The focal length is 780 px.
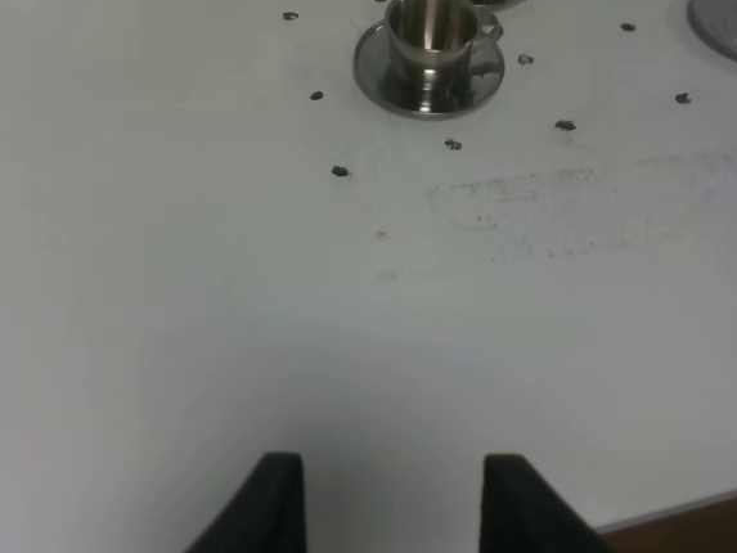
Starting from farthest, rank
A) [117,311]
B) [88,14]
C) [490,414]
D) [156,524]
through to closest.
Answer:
[88,14], [117,311], [490,414], [156,524]

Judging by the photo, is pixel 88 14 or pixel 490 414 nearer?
pixel 490 414

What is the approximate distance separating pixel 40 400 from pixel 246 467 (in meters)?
0.098

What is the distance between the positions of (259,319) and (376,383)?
66 millimetres

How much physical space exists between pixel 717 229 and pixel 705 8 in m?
0.187

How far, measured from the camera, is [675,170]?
446 millimetres

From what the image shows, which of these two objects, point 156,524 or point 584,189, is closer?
point 156,524

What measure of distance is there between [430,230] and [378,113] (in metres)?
0.093

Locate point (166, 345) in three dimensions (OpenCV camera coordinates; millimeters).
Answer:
(-95, 33, 370)

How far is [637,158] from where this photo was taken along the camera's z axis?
0.450 meters

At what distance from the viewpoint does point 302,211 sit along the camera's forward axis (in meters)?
0.421

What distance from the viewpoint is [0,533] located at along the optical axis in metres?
0.318

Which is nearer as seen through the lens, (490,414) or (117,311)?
(490,414)

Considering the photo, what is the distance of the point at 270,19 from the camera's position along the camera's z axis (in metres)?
0.514

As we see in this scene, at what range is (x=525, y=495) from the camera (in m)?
0.103

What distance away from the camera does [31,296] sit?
38.4 centimetres

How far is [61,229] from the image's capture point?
40.9cm

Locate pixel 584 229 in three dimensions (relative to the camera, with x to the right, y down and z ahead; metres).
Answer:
(0.116, -0.025, 0.419)

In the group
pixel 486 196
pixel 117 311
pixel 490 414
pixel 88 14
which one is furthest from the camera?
pixel 88 14

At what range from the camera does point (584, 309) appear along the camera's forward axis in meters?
0.389

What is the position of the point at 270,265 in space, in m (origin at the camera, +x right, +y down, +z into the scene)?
(-0.050, -0.006, 0.400)

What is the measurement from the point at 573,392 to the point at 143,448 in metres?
0.195

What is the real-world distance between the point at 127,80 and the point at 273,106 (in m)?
0.090
